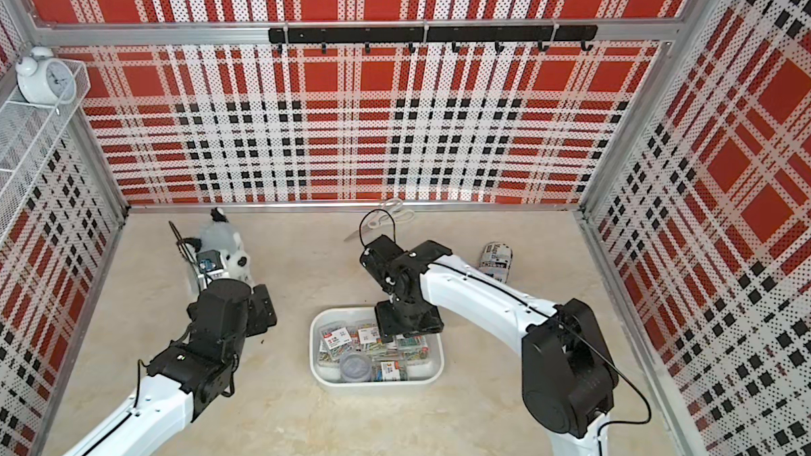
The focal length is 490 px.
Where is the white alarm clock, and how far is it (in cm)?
(42, 79), 81.1 cm
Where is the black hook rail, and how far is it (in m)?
(408, 35), 0.904 m
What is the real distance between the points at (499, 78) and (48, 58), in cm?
84.6
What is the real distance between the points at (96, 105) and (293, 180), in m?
0.465
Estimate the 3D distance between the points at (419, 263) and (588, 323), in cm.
22.5
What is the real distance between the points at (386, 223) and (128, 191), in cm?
64.6
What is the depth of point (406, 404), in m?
0.913
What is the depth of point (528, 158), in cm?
119.6
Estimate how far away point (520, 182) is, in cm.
124.7
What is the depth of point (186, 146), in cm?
115.3
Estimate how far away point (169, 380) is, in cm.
56.9
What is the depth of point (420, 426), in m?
0.889
